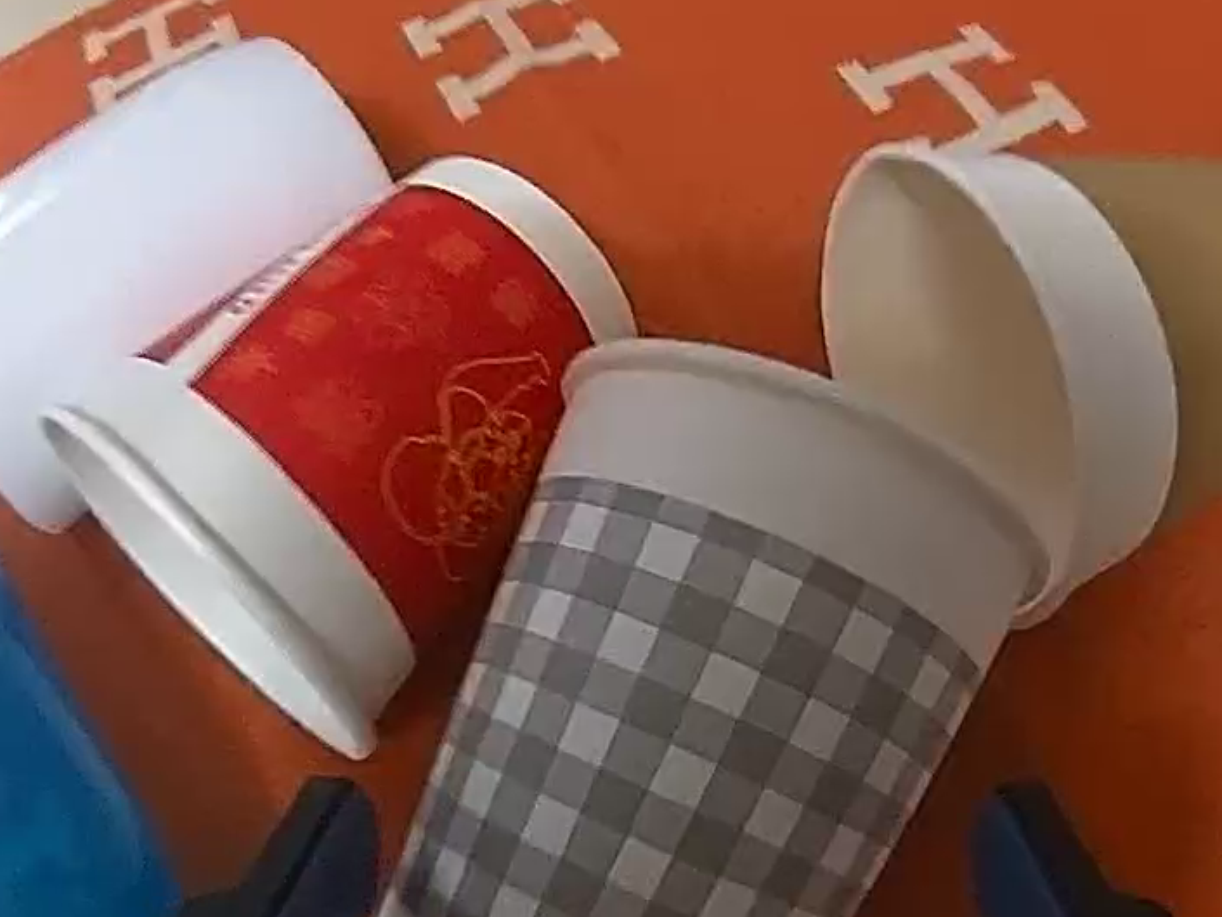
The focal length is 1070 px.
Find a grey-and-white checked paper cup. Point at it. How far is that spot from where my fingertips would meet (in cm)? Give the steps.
Where the fingertips would meet: at (677, 780), depth ≈ 13.1 cm
Grey-and-white checked paper cup: at (760, 597), depth ≈ 11.6 cm
Ahead = object depth - fingertip depth = 11.6 - 13.1 = -1.5 cm
Right of the fingertips ≈ 0.9 cm
Down from the fingertips ≈ -2.4 cm
Total distance = √(ahead² + right² + down²) = √((-1.5)² + 0.9² + (-2.4)²) = 3.0 cm
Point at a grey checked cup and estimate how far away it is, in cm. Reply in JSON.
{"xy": [692, 746], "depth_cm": 11.4}
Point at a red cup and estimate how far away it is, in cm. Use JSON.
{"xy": [326, 456], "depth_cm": 13.3}
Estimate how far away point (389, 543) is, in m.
0.139
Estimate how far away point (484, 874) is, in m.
0.116
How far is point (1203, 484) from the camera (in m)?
0.151
